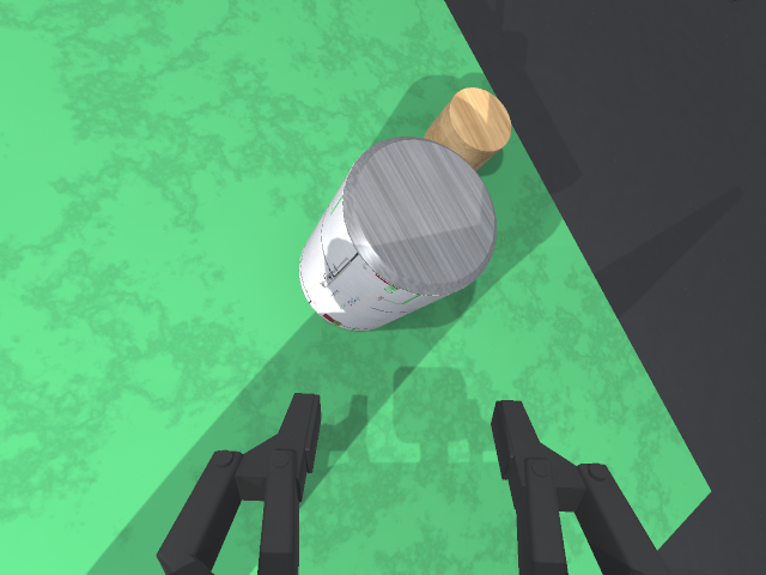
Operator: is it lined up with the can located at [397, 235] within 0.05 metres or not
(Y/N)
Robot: Y
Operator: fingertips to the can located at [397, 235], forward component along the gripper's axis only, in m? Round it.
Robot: 0.07 metres
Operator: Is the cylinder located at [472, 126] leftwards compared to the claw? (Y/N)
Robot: N
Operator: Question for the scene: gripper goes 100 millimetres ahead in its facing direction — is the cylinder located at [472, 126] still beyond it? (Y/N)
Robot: Y
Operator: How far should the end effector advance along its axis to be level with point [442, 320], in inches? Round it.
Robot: 6 inches
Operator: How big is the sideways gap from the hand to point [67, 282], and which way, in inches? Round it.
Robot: 7 inches to the left
